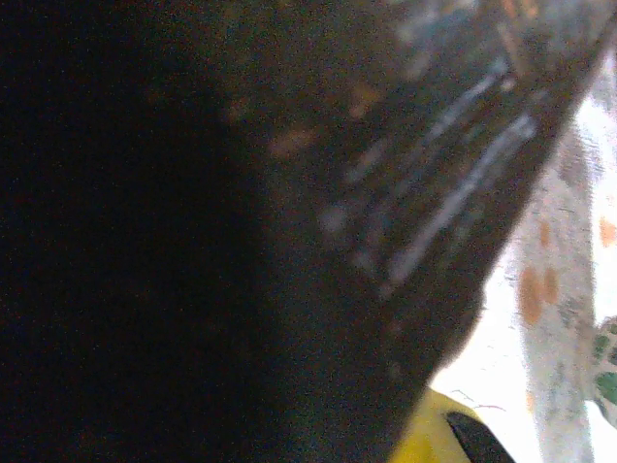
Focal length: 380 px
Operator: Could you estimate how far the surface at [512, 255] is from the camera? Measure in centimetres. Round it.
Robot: 24 cm
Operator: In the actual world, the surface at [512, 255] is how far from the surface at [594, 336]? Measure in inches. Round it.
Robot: 5 in
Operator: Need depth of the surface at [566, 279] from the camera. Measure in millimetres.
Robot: 301 mm
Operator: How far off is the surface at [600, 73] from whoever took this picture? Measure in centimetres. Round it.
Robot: 44 cm
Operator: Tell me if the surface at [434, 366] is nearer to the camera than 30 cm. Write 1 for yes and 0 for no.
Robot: 1
